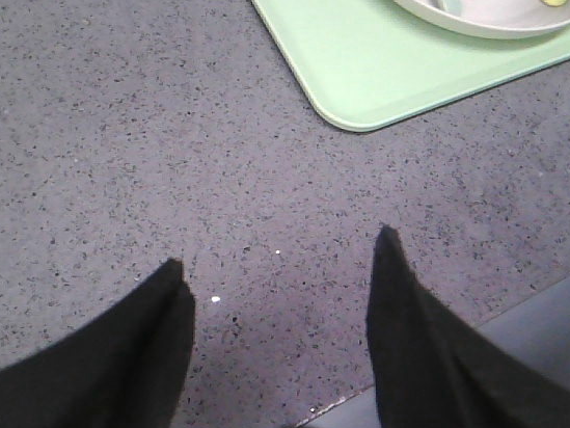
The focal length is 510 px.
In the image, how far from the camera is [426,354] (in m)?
0.091

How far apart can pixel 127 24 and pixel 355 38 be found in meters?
0.169

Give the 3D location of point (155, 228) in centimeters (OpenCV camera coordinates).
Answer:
(-7.7, 0.8, 30.4)

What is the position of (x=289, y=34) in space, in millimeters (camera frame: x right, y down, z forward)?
(3, -134, 375)

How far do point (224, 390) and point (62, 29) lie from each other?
0.268m

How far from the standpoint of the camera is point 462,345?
84 millimetres

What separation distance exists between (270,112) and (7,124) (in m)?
0.166

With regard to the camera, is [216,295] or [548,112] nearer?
[216,295]

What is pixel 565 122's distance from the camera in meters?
0.373

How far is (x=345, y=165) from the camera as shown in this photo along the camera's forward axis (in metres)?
0.337

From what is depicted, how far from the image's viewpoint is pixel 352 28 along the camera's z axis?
386mm

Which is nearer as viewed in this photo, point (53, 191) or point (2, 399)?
point (2, 399)

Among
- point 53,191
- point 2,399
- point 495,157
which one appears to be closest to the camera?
point 2,399

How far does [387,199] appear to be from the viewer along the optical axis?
329mm

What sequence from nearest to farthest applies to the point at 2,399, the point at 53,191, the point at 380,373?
1. the point at 2,399
2. the point at 380,373
3. the point at 53,191

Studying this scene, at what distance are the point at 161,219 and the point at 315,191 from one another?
3.82 inches

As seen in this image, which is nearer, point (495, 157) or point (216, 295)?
point (216, 295)

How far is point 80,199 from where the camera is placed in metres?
0.306

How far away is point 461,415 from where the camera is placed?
7.5 cm

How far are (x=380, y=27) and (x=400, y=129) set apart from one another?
0.093 meters

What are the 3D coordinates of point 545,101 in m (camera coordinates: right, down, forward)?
(0.197, -0.085, 0.380)

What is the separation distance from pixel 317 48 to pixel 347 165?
10.0 cm

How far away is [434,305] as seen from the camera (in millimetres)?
97
